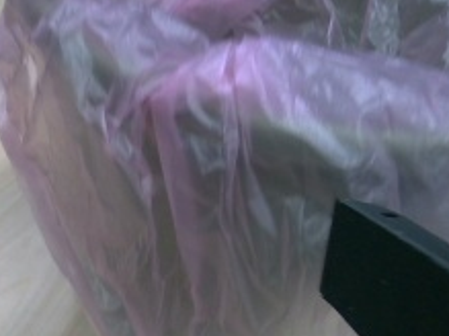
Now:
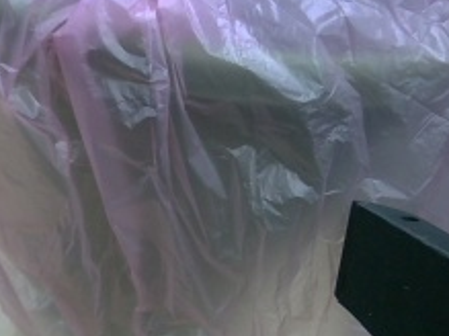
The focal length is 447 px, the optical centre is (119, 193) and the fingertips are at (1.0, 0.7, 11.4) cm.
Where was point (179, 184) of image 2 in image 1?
[239, 222]
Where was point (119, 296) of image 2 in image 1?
[179, 307]
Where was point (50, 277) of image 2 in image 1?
[123, 285]
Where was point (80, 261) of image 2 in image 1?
[151, 274]
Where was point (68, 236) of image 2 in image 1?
[144, 253]
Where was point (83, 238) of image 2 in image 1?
[154, 256]
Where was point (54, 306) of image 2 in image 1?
[123, 309]
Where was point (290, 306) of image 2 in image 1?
[324, 334]
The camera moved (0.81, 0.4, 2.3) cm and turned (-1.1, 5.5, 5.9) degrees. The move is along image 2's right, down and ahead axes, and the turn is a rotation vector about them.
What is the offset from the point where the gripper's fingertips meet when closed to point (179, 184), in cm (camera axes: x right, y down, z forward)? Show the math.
Same point in image 1: (239, 222)
Lens distortion: small
Corrected for the turn = (239, 222) rotated by (1.1, -5.5, -5.9) degrees = (196, 203)
Shift in y = 203 - 184 = 19 px
Pixels from centre = 203 - 193 = 10 px
Depth = (focal length × move down - pixels from centre × move ahead) / shift = (447 × 0.4 - 10 × 2.3) / 19 = (178.8 - 23) / 19 = 155.8 / 19 = 8.2 cm
Right of the camera = (x - centre x) × depth / focal length = (179 - 119) × 8.2 / 447 = 1.1 cm
Down from the camera = (y - centre y) × depth / focal length = (184 - 193) × 8.2 / 447 = -0.2 cm
Offset = (right, down, depth) - fingertips = (1.1, -0.2, 8.2) - (1.0, 0.7, 11.4) = (0.1, -0.9, -3.2) cm
Is that point where the fingertips would close? no
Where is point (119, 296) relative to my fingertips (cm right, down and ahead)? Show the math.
Same point in image 1: (179, 307)
Lens distortion: small
Corrected for the turn = (179, 307) rotated by (1.1, -5.5, -5.9) degrees = (146, 292)
Shift in x = 146 - 119 = 27 px
Pixels from centre = 146 - 119 = 27 px
Depth = (focal length × move right - pixels from centre × move ahead) / shift = (447 × 0.81 - 27 × 2.3) / 27 = (362.07 - 62.1) / 27 = 299.97 / 27 = 11.1 cm
Right of the camera = (x - centre x) × depth / focal length = (119 - 119) × 11.1 / 447 = 0.0 cm
Down from the camera = (y - centre y) × depth / focal length = (296 - 193) × 11.1 / 447 = 2.6 cm
Offset = (right, down, depth) - fingertips = (0.0, 2.6, 11.1) - (1.0, 0.7, 11.4) = (-1.0, 1.9, -0.3) cm
Is that point where the fingertips would close? maybe
